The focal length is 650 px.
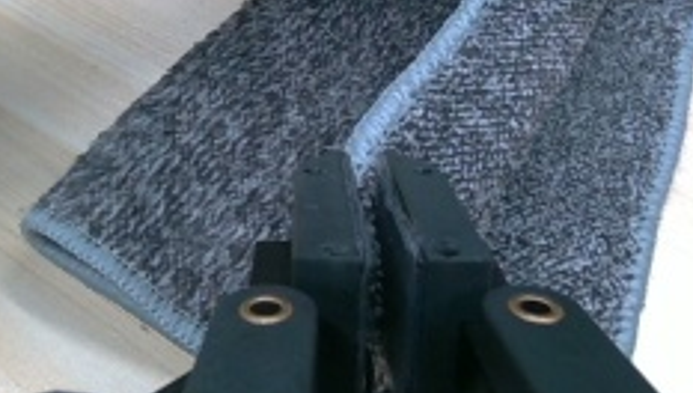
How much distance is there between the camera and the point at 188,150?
15.9 cm

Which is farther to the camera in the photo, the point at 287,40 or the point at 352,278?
the point at 287,40

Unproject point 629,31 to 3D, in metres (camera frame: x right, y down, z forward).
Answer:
(0.087, -0.052, 0.204)

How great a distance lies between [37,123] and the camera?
178 millimetres

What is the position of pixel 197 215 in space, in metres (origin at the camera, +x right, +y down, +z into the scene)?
(-0.034, 0.004, 0.145)

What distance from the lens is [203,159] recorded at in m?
0.159

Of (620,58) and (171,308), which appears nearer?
(171,308)

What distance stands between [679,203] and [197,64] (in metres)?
0.134

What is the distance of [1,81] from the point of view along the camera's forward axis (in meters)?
0.186

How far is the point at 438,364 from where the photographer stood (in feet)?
0.252

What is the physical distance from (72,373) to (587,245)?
11.9cm

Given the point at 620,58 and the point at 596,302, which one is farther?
the point at 620,58

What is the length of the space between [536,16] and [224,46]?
86 mm

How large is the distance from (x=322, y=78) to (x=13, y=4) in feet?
0.372

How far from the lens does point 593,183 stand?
0.168 metres

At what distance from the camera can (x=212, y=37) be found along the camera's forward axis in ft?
0.600

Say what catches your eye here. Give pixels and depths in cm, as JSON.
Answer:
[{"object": "towel", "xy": [510, 31], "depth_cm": 17.0}]

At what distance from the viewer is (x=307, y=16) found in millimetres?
191
